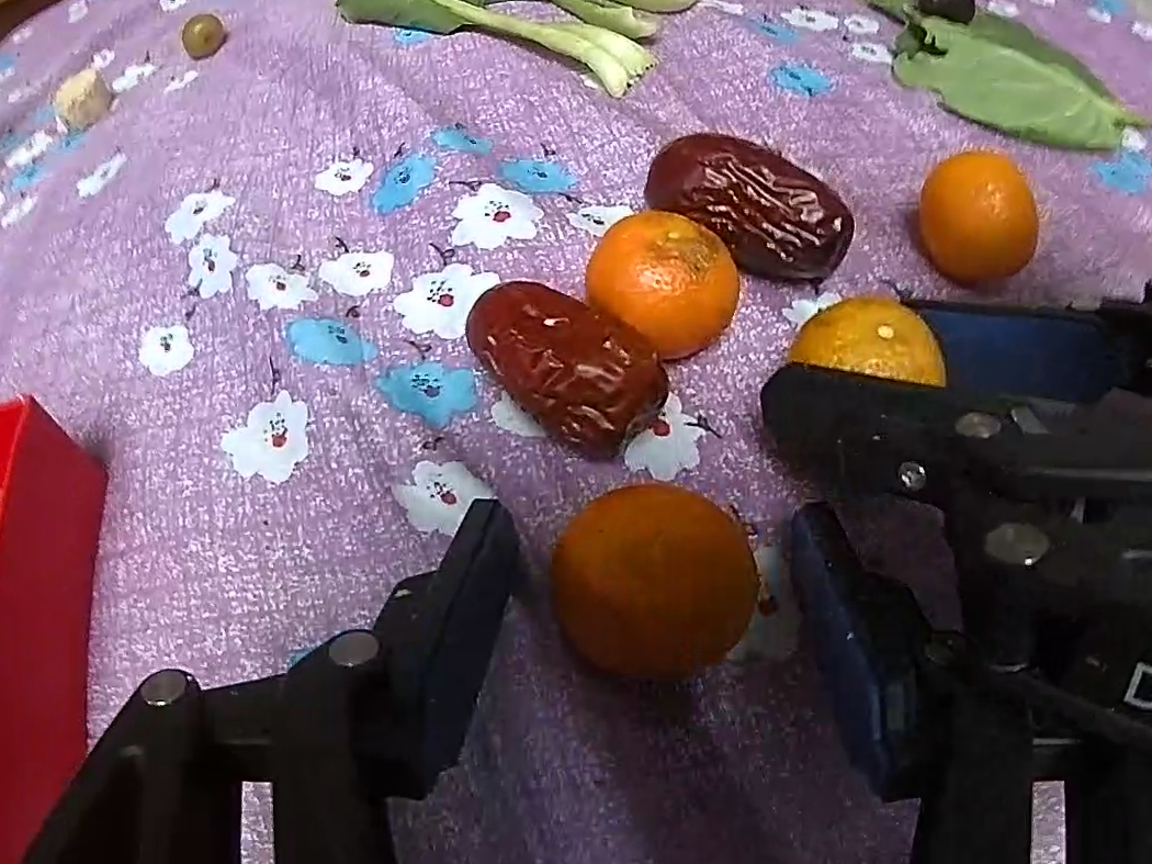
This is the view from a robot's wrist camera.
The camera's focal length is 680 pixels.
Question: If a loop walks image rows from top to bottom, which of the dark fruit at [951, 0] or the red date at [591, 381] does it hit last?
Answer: The red date

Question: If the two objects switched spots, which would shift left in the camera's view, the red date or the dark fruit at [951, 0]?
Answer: The dark fruit

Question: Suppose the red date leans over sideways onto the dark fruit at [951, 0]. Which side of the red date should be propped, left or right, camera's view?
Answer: Right

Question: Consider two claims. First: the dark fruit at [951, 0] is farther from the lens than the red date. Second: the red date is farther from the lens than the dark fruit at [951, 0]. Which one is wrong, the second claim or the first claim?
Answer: The second claim

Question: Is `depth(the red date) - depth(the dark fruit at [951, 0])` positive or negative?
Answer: Negative

